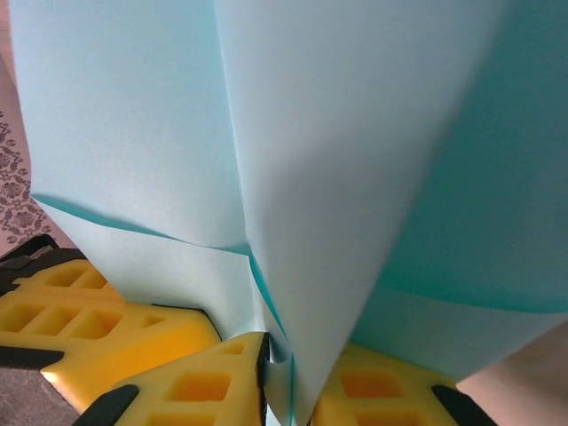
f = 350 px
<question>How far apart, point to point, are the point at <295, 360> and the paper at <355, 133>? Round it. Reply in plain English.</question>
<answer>I'd say 2 inches.</answer>
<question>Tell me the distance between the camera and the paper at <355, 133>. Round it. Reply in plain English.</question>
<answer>I'd estimate 2 inches.</answer>
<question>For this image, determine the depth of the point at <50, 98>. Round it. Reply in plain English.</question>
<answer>The point at <50, 98> sits about 3 inches away.</answer>
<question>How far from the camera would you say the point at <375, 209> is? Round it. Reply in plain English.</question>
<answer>Estimated at 2 inches.</answer>
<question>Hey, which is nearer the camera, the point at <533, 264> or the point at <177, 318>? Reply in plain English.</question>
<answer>The point at <533, 264> is closer to the camera.</answer>
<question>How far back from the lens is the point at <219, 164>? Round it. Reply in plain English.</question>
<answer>The point at <219, 164> sits about 3 inches away.</answer>
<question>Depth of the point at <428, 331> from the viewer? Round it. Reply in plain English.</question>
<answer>Depth: 3 inches.</answer>
